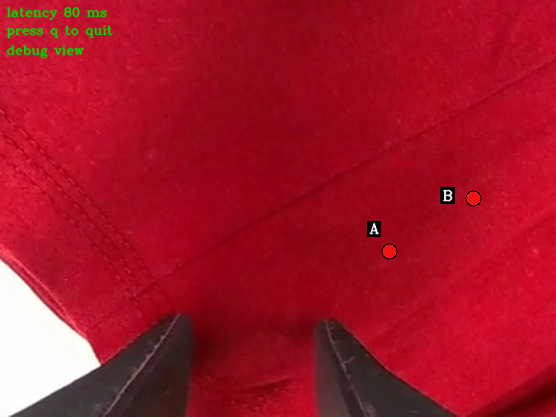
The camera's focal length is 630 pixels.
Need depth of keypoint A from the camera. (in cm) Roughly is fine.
15

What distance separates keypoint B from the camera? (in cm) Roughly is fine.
15

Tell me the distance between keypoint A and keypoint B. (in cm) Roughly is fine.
2

